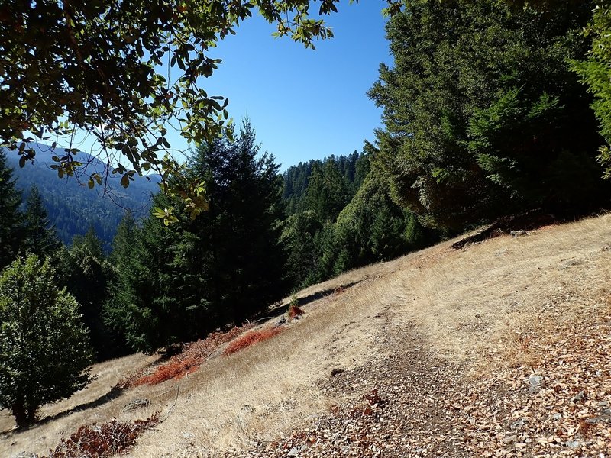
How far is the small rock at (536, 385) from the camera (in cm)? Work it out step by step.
Opposite edges: (535, 374), (535, 392)
Physical span: about 24.5 cm
Span in the image = 392 - 374 = 18 px
Focal length: about 340 px
Depth = focal length * physical span / span in the image = 340 * 24.5 / 18 = 462.8 cm
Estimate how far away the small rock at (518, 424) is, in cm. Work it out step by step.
Opposite edges: (509, 426), (525, 421)
Physical span: about 20.5 cm
Span in the image = sqrt((525 - 509)^2 + (426 - 421)^2) = 17 px
Depth = focal length * physical span / span in the image = 340 * 20.5 / 17 = 410.0 cm
